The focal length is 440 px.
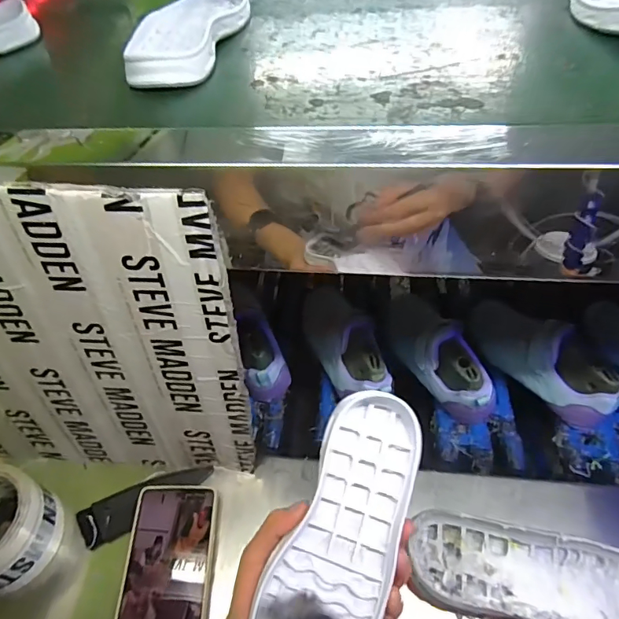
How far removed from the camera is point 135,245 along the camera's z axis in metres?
0.29

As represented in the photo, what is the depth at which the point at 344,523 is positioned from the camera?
12.24 inches

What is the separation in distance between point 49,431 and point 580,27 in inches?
24.22

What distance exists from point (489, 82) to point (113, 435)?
0.46 meters

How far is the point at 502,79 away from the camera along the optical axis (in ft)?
1.03

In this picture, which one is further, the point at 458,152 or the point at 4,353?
the point at 4,353

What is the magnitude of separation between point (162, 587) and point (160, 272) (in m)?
0.30

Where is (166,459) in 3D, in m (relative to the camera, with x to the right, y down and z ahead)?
(-0.156, 0.162, 0.481)

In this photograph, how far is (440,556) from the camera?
1.348 feet

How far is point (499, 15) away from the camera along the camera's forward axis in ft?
1.28

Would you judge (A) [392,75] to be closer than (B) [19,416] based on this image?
Yes

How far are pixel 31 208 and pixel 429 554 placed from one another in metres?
0.42

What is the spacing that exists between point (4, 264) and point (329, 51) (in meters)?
0.30

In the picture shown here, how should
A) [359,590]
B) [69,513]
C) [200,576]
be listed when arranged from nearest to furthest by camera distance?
[359,590] < [200,576] < [69,513]

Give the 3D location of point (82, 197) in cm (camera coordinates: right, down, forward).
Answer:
(-13.9, -6.9, 26.5)

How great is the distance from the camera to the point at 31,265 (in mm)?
305

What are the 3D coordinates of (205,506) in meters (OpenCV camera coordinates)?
(-0.104, 0.195, 0.445)

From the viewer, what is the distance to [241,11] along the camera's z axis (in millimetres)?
412

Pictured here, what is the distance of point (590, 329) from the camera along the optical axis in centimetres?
59.4

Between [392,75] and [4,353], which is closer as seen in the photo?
[392,75]

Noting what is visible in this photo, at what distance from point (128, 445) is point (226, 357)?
0.20m

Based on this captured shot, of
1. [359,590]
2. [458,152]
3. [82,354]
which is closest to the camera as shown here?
[458,152]

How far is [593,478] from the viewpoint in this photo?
1.696ft
